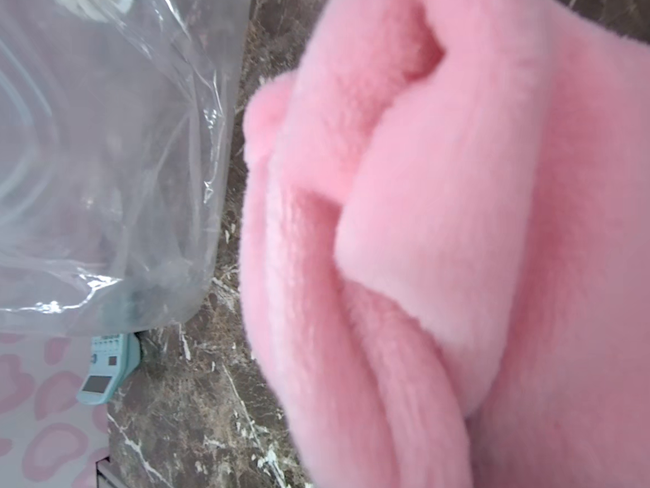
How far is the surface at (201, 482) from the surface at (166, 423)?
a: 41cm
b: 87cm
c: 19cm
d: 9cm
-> d
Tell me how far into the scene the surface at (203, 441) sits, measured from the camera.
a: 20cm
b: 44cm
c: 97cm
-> b
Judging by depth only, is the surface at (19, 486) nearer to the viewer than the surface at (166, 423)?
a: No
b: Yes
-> a
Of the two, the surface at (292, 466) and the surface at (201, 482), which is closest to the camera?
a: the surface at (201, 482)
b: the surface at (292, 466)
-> b
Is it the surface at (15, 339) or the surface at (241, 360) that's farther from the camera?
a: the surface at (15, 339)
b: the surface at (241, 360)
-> a
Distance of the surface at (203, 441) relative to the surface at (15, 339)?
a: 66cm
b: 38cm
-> b
